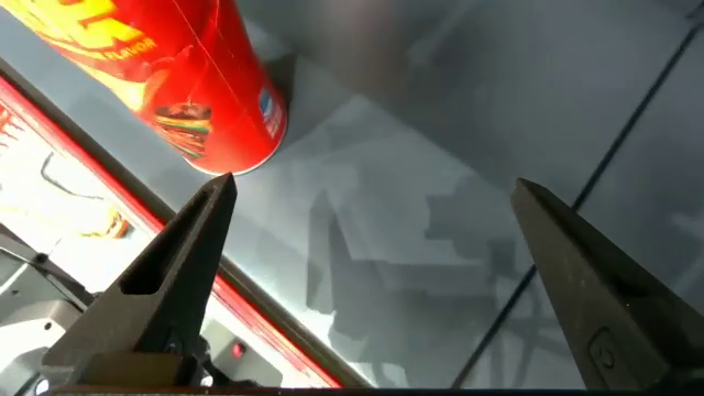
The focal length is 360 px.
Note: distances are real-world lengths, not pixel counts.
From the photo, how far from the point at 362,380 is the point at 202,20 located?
0.172 meters

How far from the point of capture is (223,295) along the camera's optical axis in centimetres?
19.7

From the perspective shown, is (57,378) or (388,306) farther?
(388,306)

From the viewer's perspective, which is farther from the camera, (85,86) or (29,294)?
(29,294)

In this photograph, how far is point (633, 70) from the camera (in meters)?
0.211

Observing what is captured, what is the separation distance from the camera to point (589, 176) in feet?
0.650

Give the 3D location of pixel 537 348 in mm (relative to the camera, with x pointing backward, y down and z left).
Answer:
(-180, 76, -94)

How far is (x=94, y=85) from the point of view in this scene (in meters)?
0.234

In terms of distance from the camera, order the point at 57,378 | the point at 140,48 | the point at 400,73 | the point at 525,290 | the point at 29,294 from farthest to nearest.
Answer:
the point at 29,294
the point at 400,73
the point at 525,290
the point at 140,48
the point at 57,378

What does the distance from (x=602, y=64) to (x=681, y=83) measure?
4.4 centimetres

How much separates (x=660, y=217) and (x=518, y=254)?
0.080 metres

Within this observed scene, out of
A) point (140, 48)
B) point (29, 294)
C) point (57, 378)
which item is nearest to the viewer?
point (57, 378)

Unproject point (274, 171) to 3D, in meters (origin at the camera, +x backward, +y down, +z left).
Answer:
(-0.211, -0.016, 0.044)

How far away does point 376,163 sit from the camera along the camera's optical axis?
0.683ft

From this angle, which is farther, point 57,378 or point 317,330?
point 317,330

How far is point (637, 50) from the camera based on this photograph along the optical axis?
21.4 centimetres

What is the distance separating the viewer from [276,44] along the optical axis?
0.763 ft

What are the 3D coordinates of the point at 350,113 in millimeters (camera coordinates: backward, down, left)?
(-217, -50, -1)

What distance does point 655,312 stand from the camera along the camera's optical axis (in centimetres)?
7.1

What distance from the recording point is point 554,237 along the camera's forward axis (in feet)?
0.311

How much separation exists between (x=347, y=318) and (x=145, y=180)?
14.2 centimetres

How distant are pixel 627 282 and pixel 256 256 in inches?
6.55

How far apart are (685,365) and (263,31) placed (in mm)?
250
